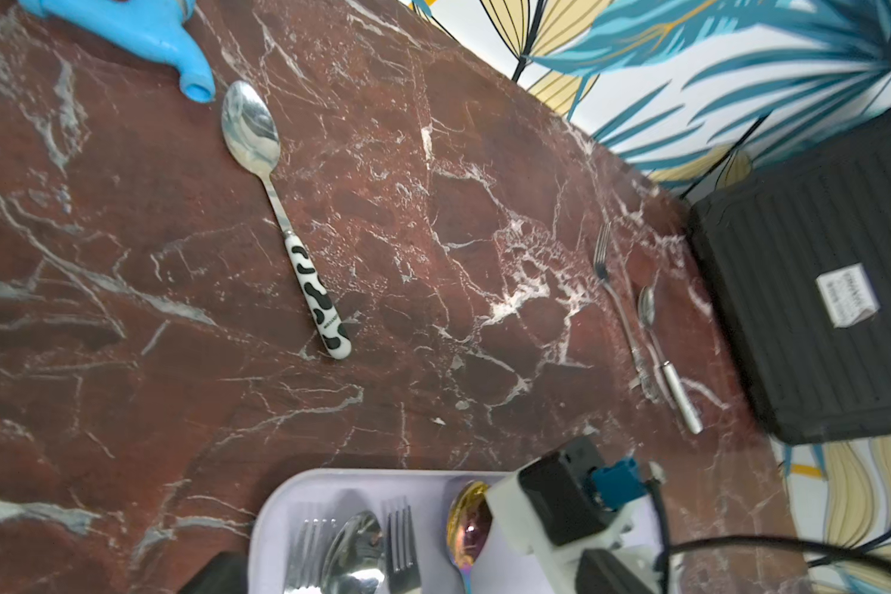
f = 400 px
If image x increased to the left instead, would the x of the blue tap at pixel [139, 24] minus the x of the black-and-white handle at pixel [329, 325] be negative or positive?
(A) positive
(B) negative
(A) positive
With the origin at the blue tap at pixel [139, 24] and x increasing to the right in the image, is the black-and-white handle at pixel [329, 325]'s x coordinate negative or positive?
(A) negative
(B) positive
(B) positive
